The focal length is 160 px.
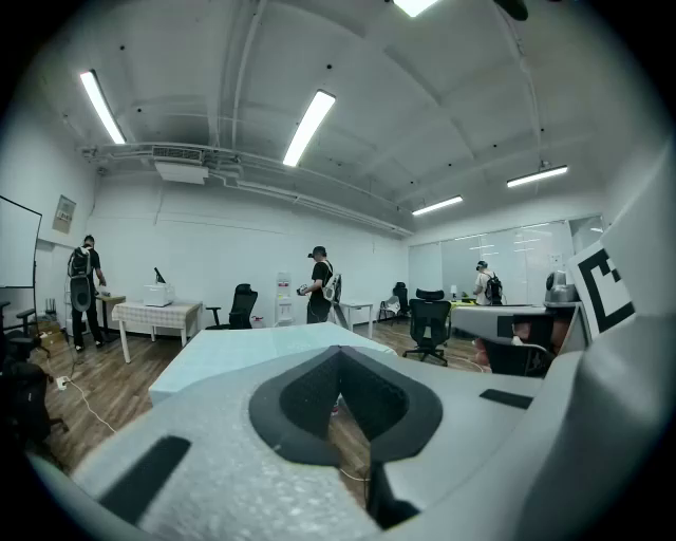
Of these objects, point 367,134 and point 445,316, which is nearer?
point 445,316

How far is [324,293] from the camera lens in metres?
2.128

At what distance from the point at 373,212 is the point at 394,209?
2.730 feet

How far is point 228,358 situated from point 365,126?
11.062ft

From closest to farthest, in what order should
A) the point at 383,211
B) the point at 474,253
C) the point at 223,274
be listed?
the point at 223,274, the point at 474,253, the point at 383,211

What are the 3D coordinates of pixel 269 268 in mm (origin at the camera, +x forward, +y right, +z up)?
(2914, -1291, -11)

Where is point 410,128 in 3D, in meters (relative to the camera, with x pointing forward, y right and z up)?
(2.058, 1.238, 2.385)

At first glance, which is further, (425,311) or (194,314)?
(194,314)

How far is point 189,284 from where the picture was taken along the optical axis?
6.967 ft

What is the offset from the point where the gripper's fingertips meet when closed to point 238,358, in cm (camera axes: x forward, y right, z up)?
(56.9, -51.8, -41.2)

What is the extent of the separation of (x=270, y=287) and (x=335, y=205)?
2065mm

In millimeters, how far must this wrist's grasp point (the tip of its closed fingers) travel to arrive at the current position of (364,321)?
4234

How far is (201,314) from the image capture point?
218.5cm

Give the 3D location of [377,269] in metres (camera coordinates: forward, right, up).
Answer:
(4.444, 1.135, -0.046)

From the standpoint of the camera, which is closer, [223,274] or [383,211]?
[223,274]

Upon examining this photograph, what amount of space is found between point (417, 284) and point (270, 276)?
4078 mm

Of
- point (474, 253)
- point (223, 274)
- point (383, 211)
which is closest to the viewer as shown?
point (223, 274)

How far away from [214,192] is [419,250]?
5.367 metres

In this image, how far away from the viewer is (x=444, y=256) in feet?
12.801

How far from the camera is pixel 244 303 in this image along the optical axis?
218.0 centimetres

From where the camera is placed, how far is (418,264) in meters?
4.572

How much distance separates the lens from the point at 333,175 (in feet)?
11.285

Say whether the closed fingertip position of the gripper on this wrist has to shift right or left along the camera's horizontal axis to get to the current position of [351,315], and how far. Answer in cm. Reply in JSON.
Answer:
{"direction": "right", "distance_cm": 24.5}

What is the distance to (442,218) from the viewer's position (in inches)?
156.67

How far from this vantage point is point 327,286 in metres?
2.149

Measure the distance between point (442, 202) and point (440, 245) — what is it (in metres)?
1.506

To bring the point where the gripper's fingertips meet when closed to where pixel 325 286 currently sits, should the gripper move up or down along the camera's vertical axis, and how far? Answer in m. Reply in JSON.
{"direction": "down", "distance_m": 0.198}
